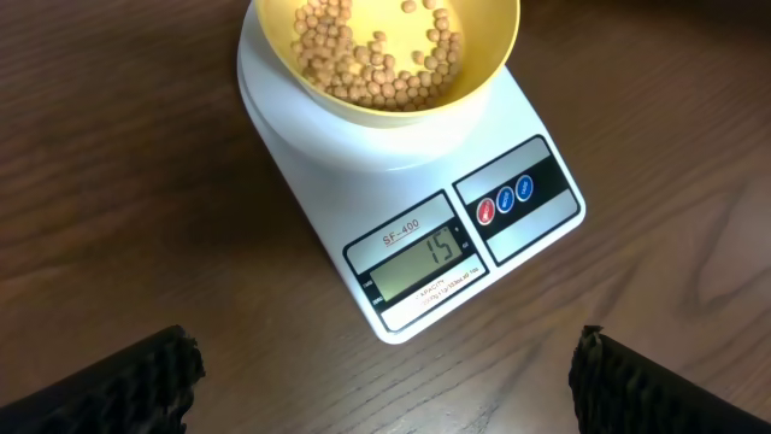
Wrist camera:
Operator: What's the distance from the claw tips to the display @ [422, 256], in m? A rough figure will do. Reply in plain English.
Robot: I'd put it at 0.13 m.
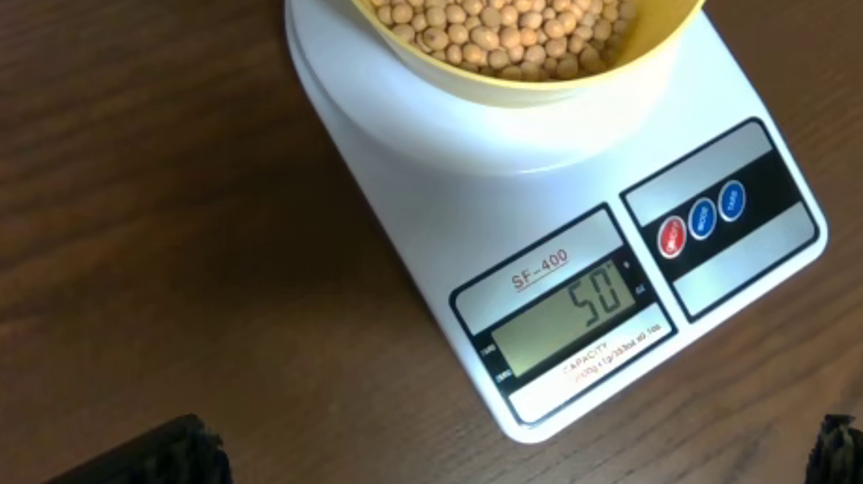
Operator: What's the distance from the claw tips to the display @ [573, 306], in m? A rough figure will do. Reply in plain English.
Robot: I'd put it at 0.13 m.
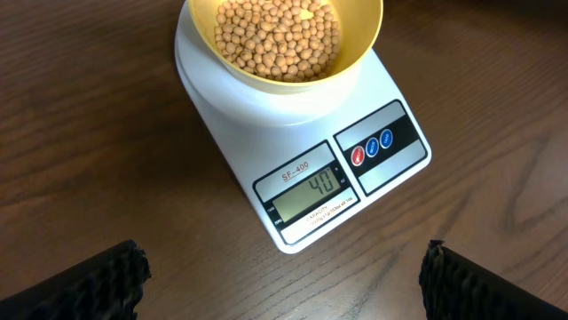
Operator: What's the distance from the claw tips to the bowl @ [360, 53], in m? A rough figure will do. Reply in plain English.
Robot: I'd put it at 0.13 m.
